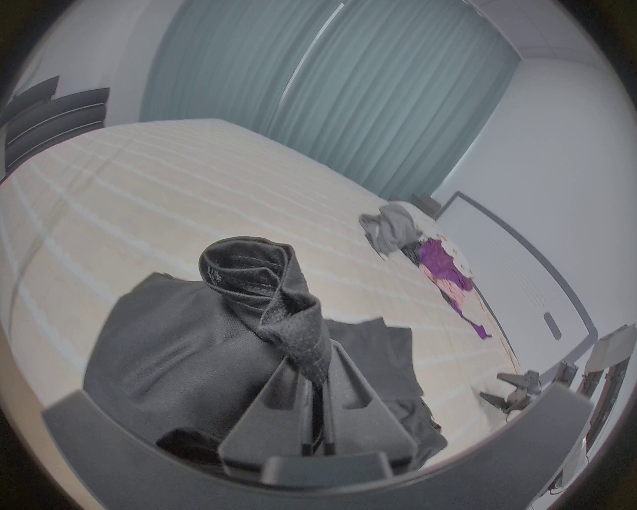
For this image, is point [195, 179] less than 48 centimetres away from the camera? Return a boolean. true
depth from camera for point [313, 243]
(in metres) About 0.346 metres from the camera.
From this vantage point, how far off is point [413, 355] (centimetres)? I'd say 25.2 centimetres.
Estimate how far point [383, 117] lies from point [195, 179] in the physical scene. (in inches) Approximately 59.7 inches.
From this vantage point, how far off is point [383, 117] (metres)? Close to 1.130 metres.
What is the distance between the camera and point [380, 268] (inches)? 16.2 inches or so.
